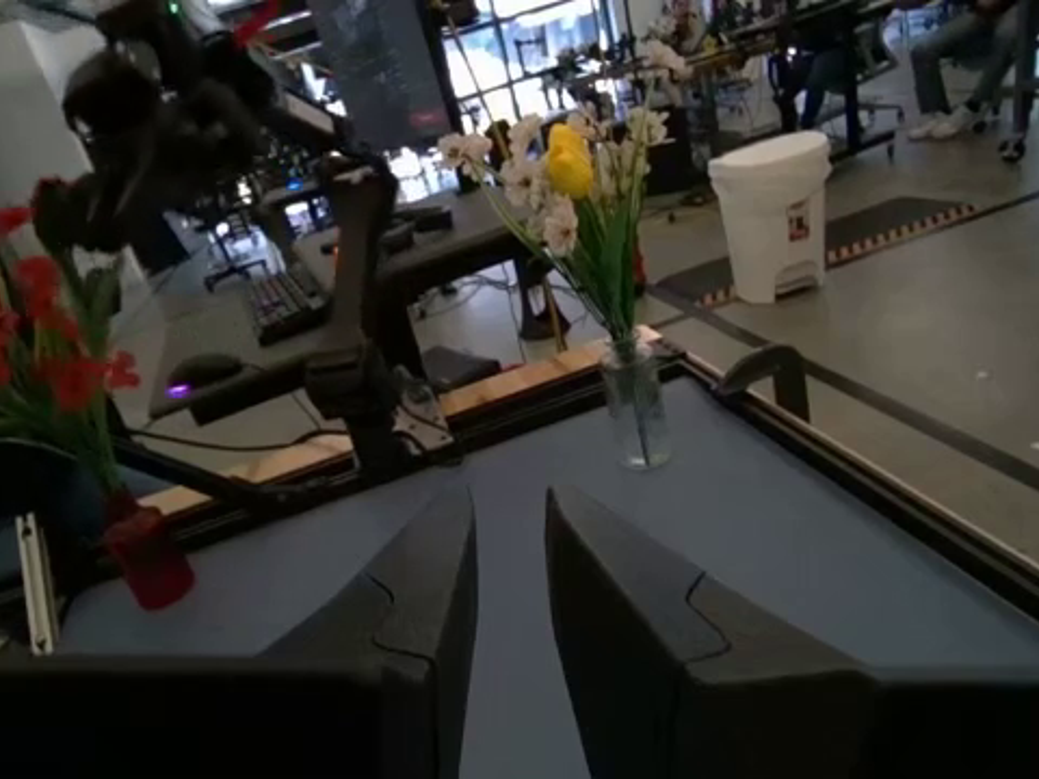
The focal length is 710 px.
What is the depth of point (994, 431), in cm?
191.6
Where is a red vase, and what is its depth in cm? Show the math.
Position in the image: (161, 576)
Edge pixels: (115, 496), (174, 602)
Apparent span = √((174 - 115)² + (602 - 496)²) = 121 px
Physical span ≈ 12.3 cm
Depth = focal length · physical span / apparent span = 710 · 12.3 / 121 = 72.2 cm
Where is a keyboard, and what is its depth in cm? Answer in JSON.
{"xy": [291, 301], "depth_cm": 125.6}
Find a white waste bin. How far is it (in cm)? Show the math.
Position in the image: (771, 174)
Edge pixels: (765, 142), (798, 285)
Apparent span = √((798 - 765)² + (285 - 142)²) = 147 px
Physical span ≈ 62.0 cm
Depth = focal length · physical span / apparent span = 710 · 62.0 / 147 = 299.5 cm
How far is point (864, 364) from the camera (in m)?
2.406
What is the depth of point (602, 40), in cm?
448.3
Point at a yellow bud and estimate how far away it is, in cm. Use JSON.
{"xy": [568, 165], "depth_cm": 51.8}
